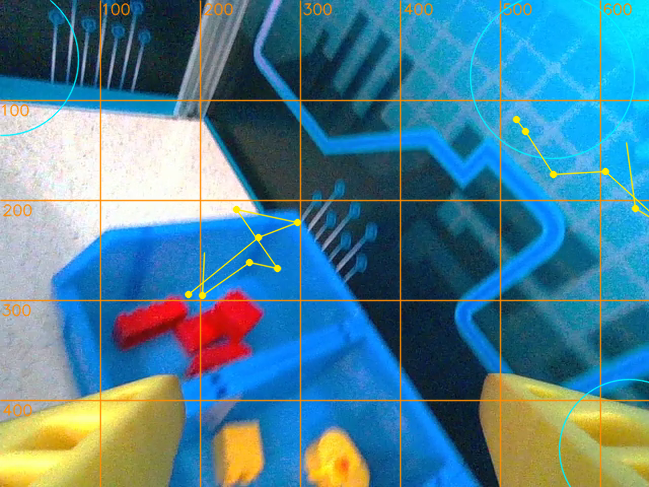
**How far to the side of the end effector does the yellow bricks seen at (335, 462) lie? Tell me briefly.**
0.6 centimeters right, more or less.

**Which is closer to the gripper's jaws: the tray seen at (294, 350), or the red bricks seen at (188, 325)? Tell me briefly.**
The tray is closer.

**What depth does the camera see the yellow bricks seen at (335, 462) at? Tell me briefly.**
37.3 centimeters or so.

